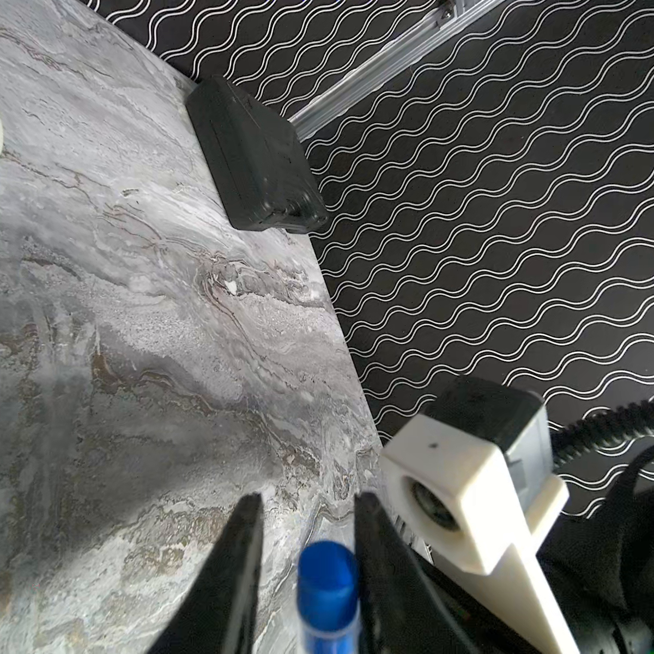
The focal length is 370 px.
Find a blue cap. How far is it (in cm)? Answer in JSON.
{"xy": [328, 583], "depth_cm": 7.6}
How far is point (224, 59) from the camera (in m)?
0.58
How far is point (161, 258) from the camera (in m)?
0.36
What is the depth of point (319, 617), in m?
0.08
